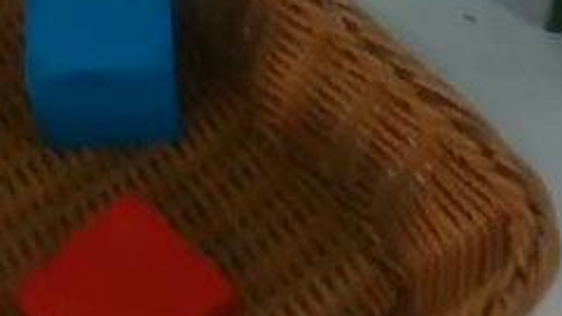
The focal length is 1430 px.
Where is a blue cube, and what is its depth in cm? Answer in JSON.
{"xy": [101, 38], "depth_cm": 47.8}
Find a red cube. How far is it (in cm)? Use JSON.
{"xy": [127, 300], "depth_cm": 42.6}
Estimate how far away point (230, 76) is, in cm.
52.3
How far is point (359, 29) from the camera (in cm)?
46.7
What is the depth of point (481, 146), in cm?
43.8
